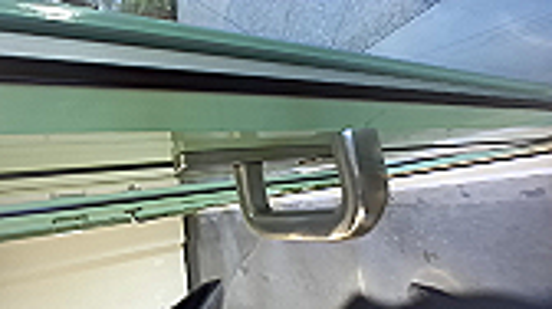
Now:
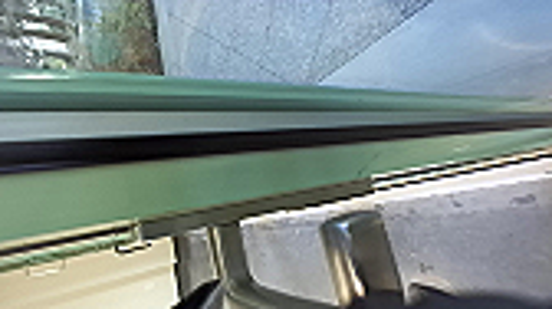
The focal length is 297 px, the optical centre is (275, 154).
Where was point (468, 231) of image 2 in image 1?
[474, 222]
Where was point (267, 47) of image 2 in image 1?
[287, 32]
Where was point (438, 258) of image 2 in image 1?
[443, 245]
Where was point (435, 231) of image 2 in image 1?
[441, 221]
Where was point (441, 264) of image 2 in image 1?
[445, 252]
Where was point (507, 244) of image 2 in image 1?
[512, 236]
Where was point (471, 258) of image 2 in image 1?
[475, 247]
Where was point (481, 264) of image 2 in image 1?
[485, 254]
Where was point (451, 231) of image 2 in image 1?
[458, 221]
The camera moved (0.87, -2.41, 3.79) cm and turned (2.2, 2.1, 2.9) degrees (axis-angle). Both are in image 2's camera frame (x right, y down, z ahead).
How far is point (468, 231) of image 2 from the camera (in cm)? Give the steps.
Match in image 1: (474, 222)
Lens distortion: small
Corrected for the turn = (474, 222) rotated by (-2.2, -2.1, -2.9) degrees = (464, 223)
Shift in y = 223 - 231 = -8 px, too small to triangulate
Depth: about 110.3 cm
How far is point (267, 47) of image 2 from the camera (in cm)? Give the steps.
Match in image 1: (287, 32)
Lens distortion: small
Corrected for the turn = (287, 32) rotated by (-2.2, -2.1, -2.9) degrees = (270, 45)
Shift in x = 270 - 267 = 3 px, too small to triangulate
Depth: about 127.7 cm
